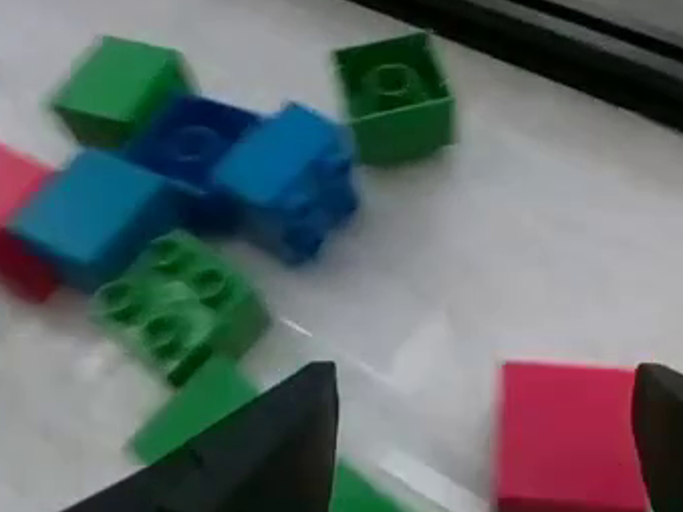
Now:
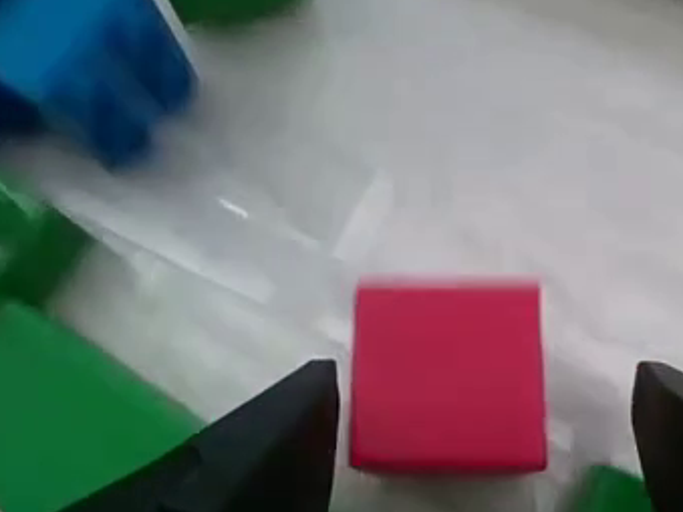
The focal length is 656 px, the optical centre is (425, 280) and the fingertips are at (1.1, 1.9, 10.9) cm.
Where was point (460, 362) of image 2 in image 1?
[577, 426]
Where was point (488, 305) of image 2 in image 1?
[596, 381]
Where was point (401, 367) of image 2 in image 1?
[533, 427]
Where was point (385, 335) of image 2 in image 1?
[521, 401]
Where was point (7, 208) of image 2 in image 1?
[224, 286]
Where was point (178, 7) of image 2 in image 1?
[359, 148]
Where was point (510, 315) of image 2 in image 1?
[612, 390]
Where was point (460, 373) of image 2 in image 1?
[578, 434]
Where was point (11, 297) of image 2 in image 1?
[221, 352]
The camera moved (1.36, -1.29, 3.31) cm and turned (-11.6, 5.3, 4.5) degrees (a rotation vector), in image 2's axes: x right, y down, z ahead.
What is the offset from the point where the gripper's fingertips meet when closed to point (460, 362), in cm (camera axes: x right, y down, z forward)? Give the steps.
In image 1: (577, 426)
Lens distortion: small
Without the rotation = (577, 426) rotated by (11.6, -5.3, -4.5) degrees = (517, 280)
Shift in y = 280 - 362 = -82 px
Pixels from centre = 280 - 280 = 0 px
Depth = (focal length · move down - pixels from centre · move ahead) / shift = (656 · (-1.29) - 0 · 3.31) / (-82) = (-846.24 - 0) / (-82) = -846.24 / (-82) = 10.3 cm
Right of the camera = (x - centre x) · depth / focal length = (460 - 425) · 10.3 / 656 = 0.5 cm
Down from the camera = (y - centre y) · depth / focal length = (362 - 280) · 10.3 / 656 = 1.3 cm
From the fingertips = (right, down, depth) - fingertips = (0.5, 1.3, 10.3) - (1.1, 1.9, 10.9) = (-0.6, -0.6, -0.6) cm
Between the fingers? yes
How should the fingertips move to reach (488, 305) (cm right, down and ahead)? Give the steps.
In image 1: (596, 381)
Lens distortion: small
Without the rotation = (596, 381) rotated by (11.6, -5.3, -4.5) degrees = (533, 236)
Shift in y = 236 - 305 = -69 px
Pixels from centre = 236 - 280 = -44 px
Depth = (focal length · move down - pixels from centre · move ahead) / shift = (656 · (-1.29) - (-44) · 3.31) / (-69) = (-846.24 - (-145.64)) / (-69) = -700.6 / (-69) = 10.2 cm
Right of the camera = (x - centre x) · depth / focal length = (488 - 425) · 10.2 / 656 = 1.0 cm
Down from the camera = (y - centre y) · depth / focal length = (305 - 280) · 10.2 / 656 = 0.4 cm
From the fingertips = (right, down, depth) - fingertips = (1.0, 0.4, 10.2) - (1.1, 1.9, 10.9) = (-0.1, -1.5, -0.7) cm
Between the fingers? maybe
